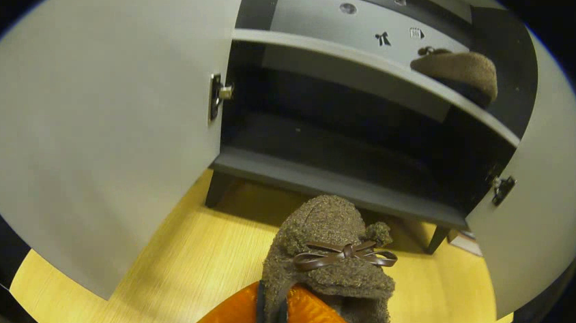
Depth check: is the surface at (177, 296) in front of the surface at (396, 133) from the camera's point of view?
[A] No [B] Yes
[B]
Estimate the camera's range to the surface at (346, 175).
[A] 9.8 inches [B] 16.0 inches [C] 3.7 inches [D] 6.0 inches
[B]
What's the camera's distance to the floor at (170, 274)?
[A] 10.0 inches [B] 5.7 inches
[A]
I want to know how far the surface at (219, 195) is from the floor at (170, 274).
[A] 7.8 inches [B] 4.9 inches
[A]
